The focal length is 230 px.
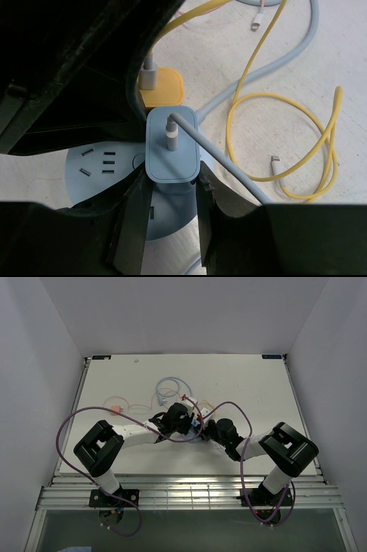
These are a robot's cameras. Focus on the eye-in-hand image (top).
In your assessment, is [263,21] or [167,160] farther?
[263,21]

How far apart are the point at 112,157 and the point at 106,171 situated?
1.0cm

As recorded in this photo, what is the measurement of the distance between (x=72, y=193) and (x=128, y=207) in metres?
0.075

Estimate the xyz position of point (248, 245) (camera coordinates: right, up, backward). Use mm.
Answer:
(13, -21, -45)

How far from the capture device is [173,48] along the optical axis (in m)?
0.227

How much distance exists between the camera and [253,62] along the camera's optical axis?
0.236 meters

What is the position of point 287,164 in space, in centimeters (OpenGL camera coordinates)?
(9.4, -2.2, -20.2)

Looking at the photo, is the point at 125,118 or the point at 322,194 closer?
the point at 125,118

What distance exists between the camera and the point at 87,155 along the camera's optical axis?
149 millimetres

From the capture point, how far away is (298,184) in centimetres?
19.7

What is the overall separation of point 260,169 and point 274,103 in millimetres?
71

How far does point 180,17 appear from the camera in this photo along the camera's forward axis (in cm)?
9.0

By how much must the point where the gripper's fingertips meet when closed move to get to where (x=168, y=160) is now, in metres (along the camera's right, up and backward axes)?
(-0.001, 0.007, 0.039)

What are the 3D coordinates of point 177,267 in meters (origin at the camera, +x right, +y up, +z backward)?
(-0.004, -0.091, -0.161)

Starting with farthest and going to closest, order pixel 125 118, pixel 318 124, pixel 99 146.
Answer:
pixel 318 124, pixel 99 146, pixel 125 118

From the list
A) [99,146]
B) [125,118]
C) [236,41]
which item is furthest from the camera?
[236,41]

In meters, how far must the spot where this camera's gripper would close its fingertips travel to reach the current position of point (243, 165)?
0.075

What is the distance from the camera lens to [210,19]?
248 mm

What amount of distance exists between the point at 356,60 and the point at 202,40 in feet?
0.607

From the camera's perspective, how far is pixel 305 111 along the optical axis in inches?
8.74

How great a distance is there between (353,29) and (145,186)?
324 mm

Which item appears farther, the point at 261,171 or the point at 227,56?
the point at 227,56

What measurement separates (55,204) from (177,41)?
0.186m

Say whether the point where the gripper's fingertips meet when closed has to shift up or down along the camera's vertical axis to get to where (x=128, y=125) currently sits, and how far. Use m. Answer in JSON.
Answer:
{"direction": "up", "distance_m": 0.025}

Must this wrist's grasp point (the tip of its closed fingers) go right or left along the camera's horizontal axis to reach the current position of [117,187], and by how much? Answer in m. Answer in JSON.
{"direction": "left", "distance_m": 0.022}

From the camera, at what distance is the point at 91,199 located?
8.3cm

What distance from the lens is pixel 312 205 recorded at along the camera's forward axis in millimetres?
35
